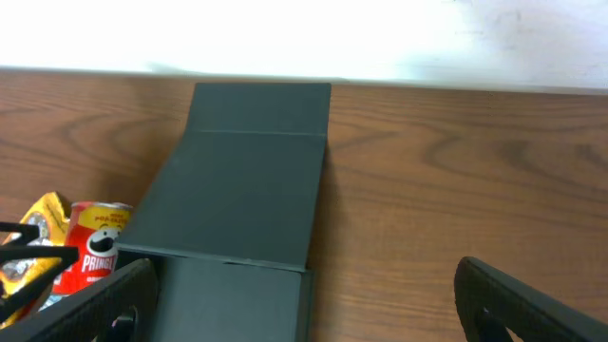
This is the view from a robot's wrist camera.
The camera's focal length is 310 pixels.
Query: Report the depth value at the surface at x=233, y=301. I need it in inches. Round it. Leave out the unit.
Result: 14
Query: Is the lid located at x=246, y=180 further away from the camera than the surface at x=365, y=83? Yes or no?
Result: no
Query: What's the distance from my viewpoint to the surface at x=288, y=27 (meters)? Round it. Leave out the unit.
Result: 0.36
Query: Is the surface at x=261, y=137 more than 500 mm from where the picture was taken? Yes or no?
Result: no
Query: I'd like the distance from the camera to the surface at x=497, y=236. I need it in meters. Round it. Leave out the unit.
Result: 0.33
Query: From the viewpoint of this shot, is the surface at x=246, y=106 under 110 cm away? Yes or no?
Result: yes
